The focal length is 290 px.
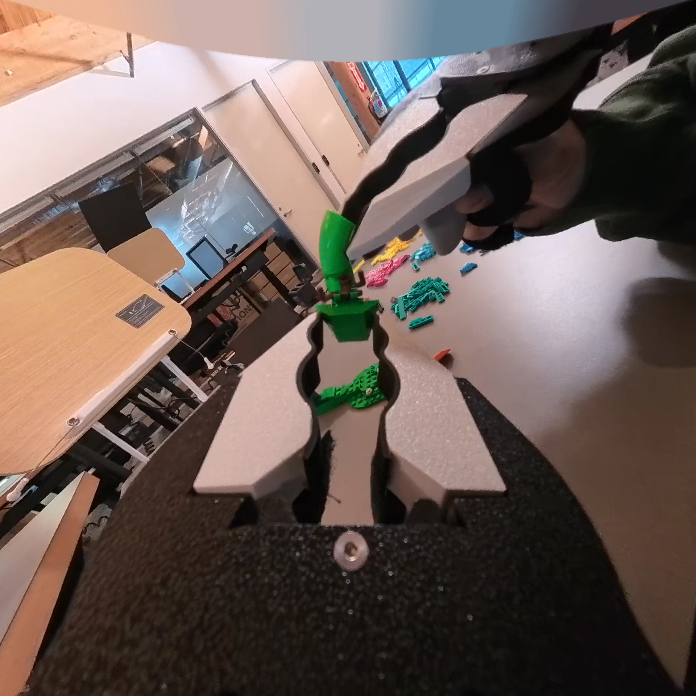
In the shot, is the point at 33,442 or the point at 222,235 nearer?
the point at 33,442

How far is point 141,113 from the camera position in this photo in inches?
127.42

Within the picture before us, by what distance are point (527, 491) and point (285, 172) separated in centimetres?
499.8

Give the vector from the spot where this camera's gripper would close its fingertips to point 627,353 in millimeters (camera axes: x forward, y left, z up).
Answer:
(37, -181, -19)

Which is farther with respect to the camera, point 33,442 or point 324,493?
point 33,442

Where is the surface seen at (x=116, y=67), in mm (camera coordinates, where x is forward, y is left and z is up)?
(3086, 2450, 2967)

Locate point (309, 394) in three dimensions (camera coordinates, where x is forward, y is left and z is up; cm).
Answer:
(10.8, 1.4, -1.7)

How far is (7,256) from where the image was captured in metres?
3.11

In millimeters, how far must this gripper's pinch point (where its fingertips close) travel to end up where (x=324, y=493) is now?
179

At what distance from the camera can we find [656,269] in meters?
0.22

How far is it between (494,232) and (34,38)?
4.76 meters

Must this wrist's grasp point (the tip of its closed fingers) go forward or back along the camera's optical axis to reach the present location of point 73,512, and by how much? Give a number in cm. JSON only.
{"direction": "forward", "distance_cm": 29.5}

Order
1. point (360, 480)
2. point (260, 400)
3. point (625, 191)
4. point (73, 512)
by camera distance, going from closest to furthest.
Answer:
point (260, 400) < point (625, 191) < point (360, 480) < point (73, 512)

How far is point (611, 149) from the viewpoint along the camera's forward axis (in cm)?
16.8

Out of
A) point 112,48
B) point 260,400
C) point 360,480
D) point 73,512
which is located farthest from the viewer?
point 112,48

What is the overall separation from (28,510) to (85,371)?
5.813 ft

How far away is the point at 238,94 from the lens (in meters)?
3.82

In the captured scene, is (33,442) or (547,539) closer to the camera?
(547,539)

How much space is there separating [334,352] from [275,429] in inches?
15.08

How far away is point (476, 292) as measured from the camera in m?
0.34

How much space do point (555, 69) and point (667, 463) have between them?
19.0 cm

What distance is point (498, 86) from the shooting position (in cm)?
14.2

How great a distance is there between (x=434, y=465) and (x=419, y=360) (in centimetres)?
4.2

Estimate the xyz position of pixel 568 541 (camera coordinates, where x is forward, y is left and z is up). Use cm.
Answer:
(5.5, -4.1, -3.6)

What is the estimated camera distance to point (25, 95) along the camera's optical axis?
8.955 ft

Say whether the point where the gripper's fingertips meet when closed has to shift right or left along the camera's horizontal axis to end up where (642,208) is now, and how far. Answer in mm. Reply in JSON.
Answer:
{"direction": "right", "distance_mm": 188}

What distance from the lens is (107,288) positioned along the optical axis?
50.5 cm
